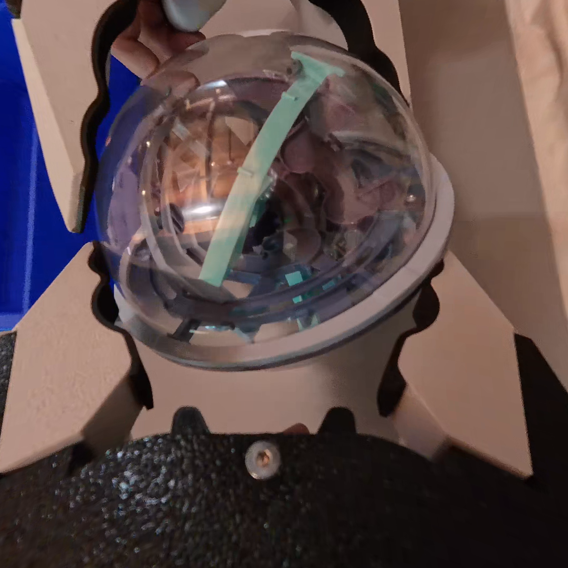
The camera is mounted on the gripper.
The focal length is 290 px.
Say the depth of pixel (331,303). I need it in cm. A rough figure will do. 10cm.
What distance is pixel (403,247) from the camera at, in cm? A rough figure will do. 10cm.
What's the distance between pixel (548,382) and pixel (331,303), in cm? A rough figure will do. 5cm.
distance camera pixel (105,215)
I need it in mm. 102mm.
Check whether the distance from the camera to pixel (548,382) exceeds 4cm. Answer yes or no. Yes.
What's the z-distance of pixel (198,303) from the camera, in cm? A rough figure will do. 10cm.
